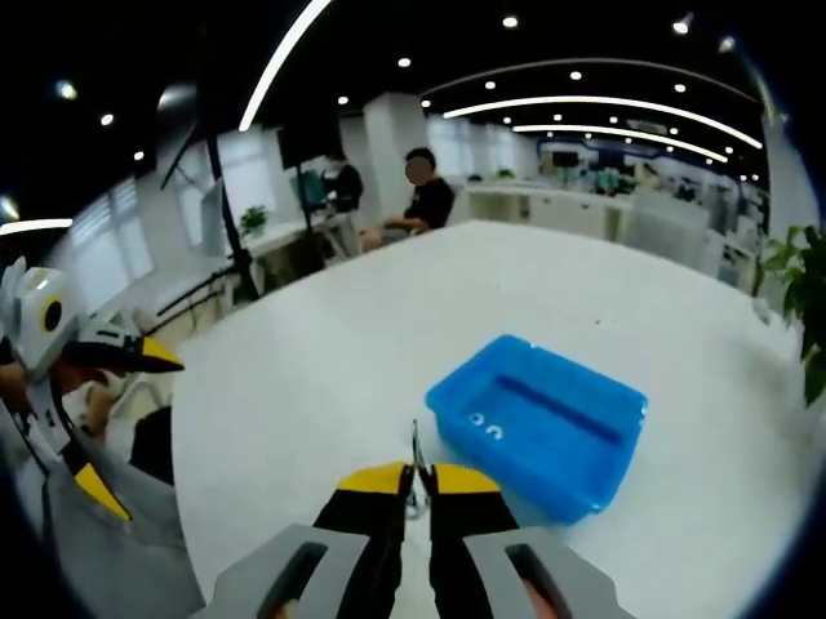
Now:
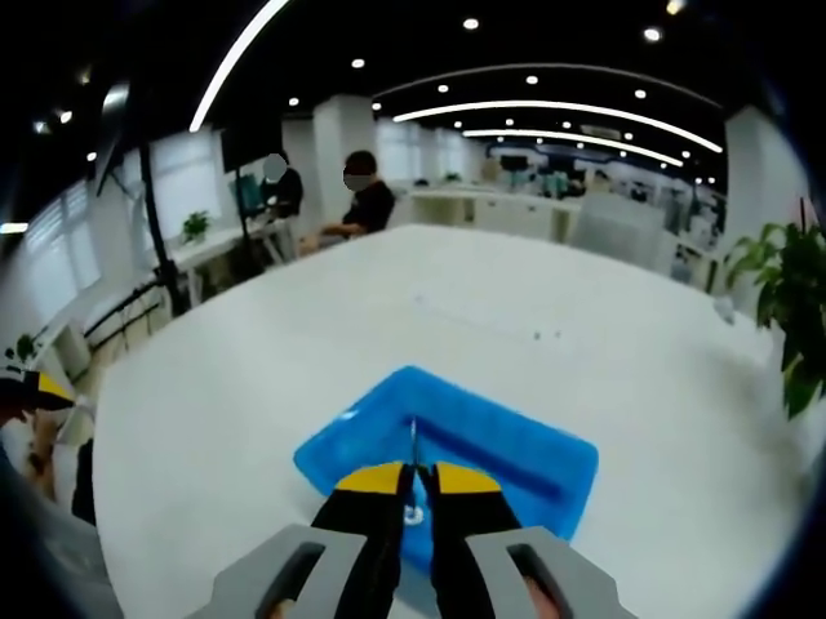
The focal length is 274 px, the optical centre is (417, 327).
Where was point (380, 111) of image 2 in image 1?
[429, 108]
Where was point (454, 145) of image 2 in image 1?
[505, 140]
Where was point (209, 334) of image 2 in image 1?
[298, 315]
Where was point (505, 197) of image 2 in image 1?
[558, 194]
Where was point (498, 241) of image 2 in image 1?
[559, 239]
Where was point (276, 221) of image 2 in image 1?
[338, 215]
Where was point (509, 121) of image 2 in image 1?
[557, 117]
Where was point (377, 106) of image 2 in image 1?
[426, 103]
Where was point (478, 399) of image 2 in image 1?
[561, 359]
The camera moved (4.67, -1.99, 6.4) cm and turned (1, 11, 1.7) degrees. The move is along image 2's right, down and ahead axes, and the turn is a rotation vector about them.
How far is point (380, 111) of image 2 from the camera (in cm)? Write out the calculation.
Same point in image 1: (429, 108)
Lens distortion: too large to triangulate
Depth: about 369.0 cm
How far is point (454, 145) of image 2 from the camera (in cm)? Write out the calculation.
Same point in image 1: (505, 140)
Lens distortion: too large to triangulate
Depth: about 484.6 cm
